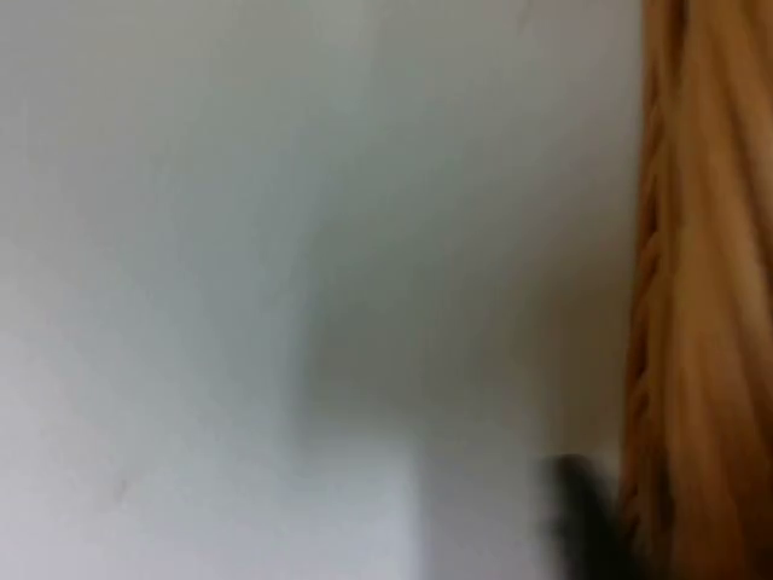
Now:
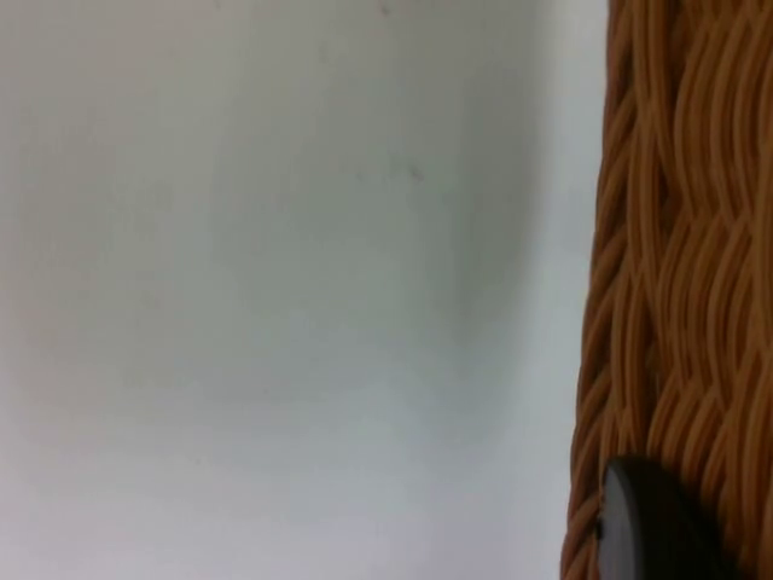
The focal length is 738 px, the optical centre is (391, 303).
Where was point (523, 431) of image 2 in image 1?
out of view
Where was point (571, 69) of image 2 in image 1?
out of view
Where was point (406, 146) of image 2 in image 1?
out of view
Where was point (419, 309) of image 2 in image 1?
out of view
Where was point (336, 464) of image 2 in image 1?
out of view
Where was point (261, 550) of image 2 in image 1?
out of view
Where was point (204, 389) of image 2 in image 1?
out of view
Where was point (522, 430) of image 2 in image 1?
out of view
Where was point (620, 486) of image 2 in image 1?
on the gripper
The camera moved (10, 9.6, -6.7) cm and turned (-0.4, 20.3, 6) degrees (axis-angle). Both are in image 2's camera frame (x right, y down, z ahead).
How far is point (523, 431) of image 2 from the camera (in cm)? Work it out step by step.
Match in image 1: out of view, so can't triangulate
Depth ~ 34.5 cm
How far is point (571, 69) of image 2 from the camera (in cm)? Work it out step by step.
Match in image 1: out of view, so can't triangulate
Depth ~ 32.3 cm
